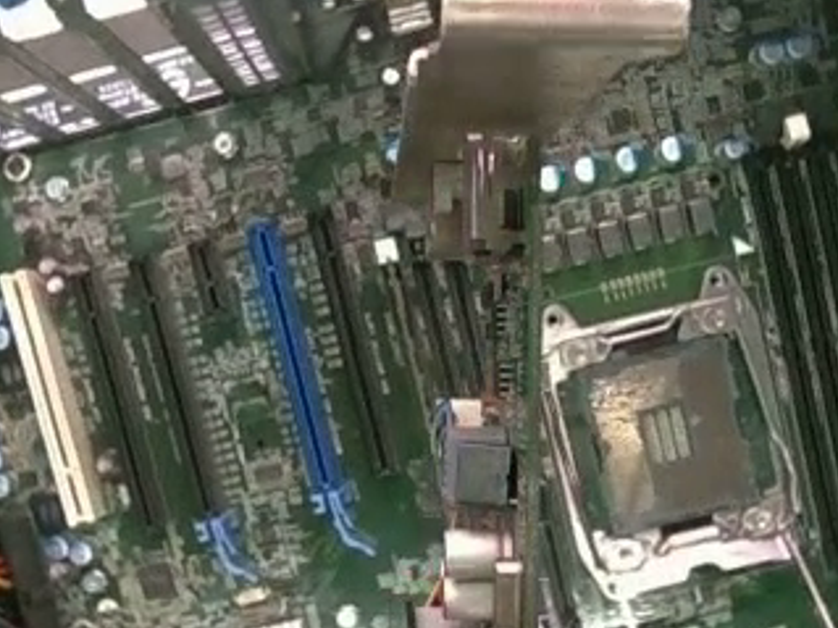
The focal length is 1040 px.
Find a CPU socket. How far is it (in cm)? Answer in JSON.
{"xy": [671, 466], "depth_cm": 35.0}
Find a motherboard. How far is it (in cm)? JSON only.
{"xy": [216, 366], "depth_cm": 35.0}
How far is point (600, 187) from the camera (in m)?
0.34
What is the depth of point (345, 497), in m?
0.35
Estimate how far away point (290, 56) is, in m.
0.31
